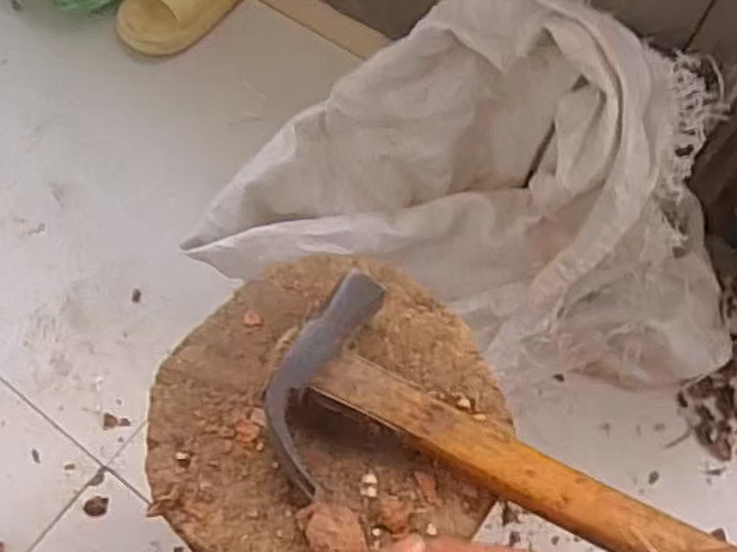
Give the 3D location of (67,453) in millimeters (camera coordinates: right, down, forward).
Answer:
(-304, 180, 754)

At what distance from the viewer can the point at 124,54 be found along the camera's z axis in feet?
3.276

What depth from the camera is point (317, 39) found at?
1.048 m

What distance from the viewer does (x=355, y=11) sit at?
108.1 cm

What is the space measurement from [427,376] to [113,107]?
0.747m

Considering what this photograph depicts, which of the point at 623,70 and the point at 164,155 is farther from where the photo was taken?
the point at 164,155

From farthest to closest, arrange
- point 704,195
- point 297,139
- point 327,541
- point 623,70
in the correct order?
1. point 704,195
2. point 297,139
3. point 623,70
4. point 327,541

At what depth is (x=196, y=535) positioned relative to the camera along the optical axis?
31.3 cm

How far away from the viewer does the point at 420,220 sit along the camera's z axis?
2.209 ft

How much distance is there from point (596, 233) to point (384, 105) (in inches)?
7.80

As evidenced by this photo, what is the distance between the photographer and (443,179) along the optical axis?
680 mm

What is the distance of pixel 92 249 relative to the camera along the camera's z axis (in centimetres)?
86.8

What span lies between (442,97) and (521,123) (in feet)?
0.228

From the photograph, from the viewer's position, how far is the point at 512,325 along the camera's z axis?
72.7 cm

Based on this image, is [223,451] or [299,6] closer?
[223,451]

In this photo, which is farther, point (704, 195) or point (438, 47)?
point (704, 195)

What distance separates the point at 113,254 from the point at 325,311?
0.602 meters

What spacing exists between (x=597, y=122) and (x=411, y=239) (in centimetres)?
19.2

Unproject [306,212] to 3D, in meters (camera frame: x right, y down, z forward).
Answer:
(-0.057, -0.057, 0.703)

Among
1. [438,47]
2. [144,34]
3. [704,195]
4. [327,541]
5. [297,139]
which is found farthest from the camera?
[144,34]

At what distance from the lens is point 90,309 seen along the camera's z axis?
2.734 ft

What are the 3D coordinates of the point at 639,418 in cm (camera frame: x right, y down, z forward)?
(27.2, 14.4, 81.7)

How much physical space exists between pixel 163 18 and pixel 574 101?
62.2 cm
